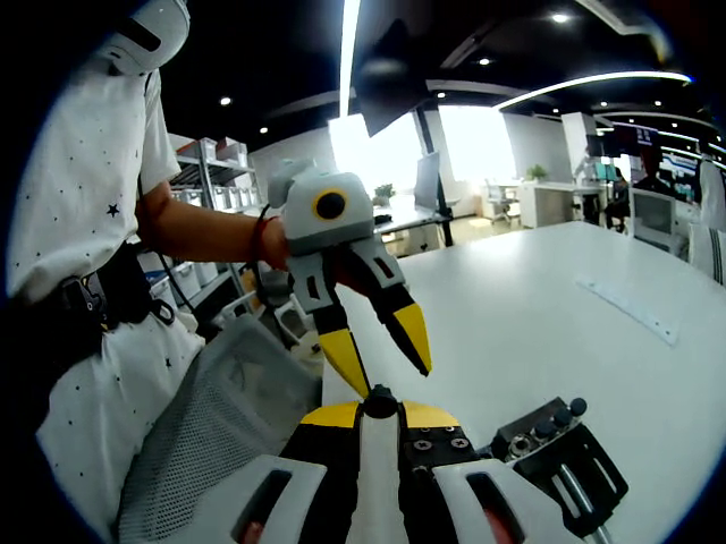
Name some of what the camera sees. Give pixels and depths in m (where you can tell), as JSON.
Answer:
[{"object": "vise", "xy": [559, 456]}, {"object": "stopper", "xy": [379, 401], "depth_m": 0.113}]

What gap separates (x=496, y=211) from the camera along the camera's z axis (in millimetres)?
3948

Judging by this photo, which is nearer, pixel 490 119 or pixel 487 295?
pixel 487 295

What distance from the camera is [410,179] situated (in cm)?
412.3

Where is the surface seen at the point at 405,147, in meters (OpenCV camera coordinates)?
(0.575, -2.618, 3.904)

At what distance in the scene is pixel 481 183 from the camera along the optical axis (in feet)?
14.09

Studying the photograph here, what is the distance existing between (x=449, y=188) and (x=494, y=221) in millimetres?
1090

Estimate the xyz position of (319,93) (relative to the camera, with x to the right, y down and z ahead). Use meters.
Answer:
(-0.818, -2.890, 2.624)

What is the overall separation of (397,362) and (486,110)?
18.769 feet

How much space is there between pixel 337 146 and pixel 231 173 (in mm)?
2198

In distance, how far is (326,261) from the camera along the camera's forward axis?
207 mm

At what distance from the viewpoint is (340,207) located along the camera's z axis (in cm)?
18.6

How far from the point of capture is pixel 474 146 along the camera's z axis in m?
4.03

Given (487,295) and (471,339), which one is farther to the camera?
(487,295)

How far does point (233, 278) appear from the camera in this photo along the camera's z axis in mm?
1787

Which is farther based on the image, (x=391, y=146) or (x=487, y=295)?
(x=391, y=146)

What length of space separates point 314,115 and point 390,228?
14.120 ft

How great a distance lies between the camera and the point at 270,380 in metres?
0.29
